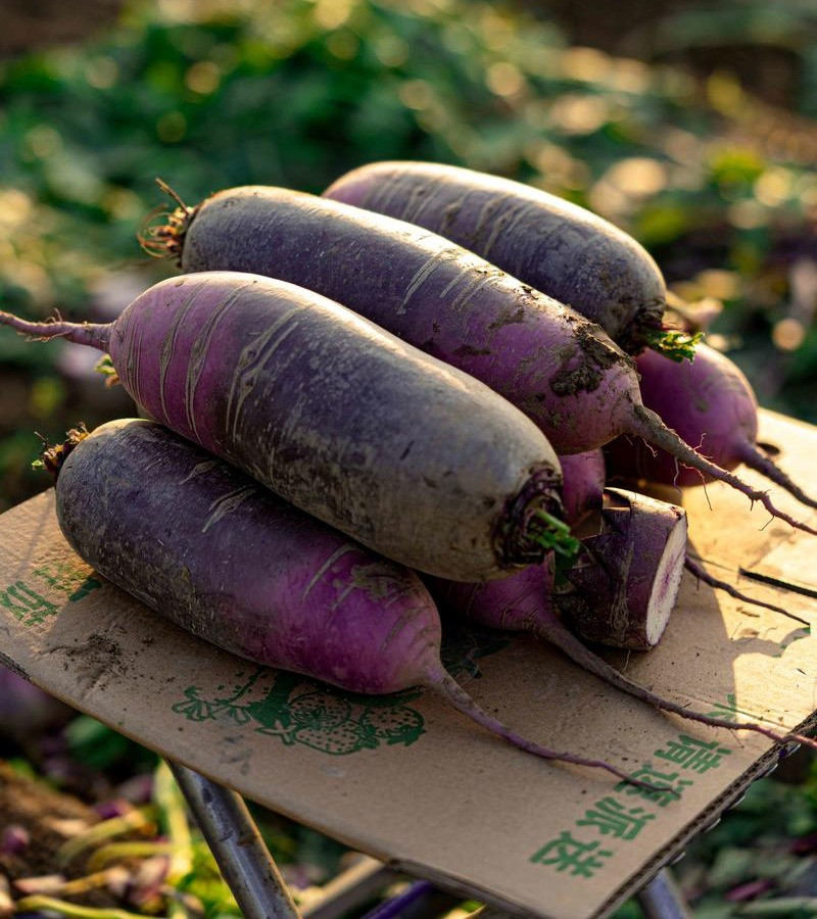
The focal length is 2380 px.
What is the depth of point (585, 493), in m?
1.02
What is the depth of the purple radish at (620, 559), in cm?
99.0
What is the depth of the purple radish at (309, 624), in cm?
97.6
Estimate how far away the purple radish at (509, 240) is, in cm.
105.2
